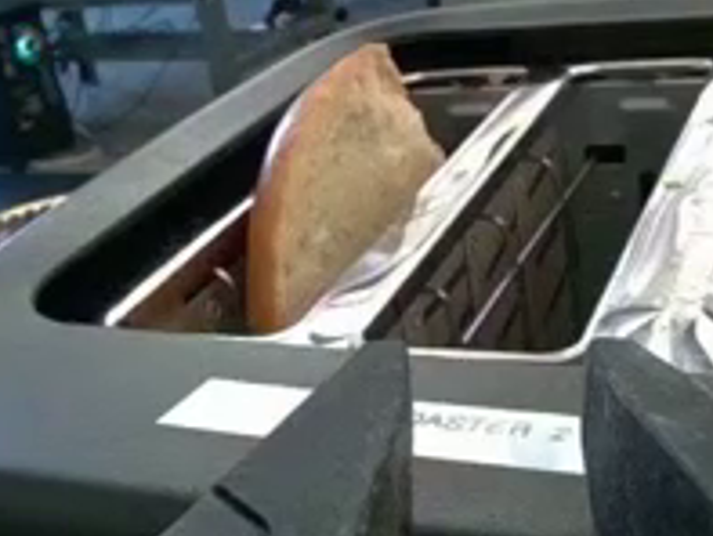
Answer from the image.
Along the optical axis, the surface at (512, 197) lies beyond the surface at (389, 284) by 5 centimetres.
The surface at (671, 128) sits 24 centimetres from the camera.
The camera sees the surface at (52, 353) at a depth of 15 centimetres.
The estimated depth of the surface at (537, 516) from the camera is 10 centimetres.
